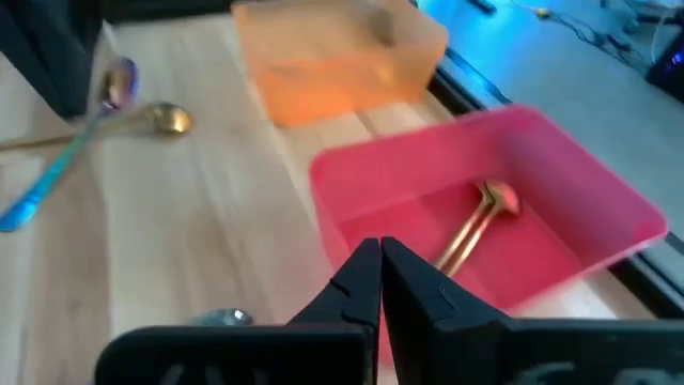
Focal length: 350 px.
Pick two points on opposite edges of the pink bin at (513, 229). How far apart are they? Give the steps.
Real size ≈ 13.7 cm
Edges: (465, 116), (514, 308)
Size in the image = √((514 − 465)² + (308 − 116)²) = 198 px
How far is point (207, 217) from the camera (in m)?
0.256
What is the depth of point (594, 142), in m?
1.745
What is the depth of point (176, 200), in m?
0.264
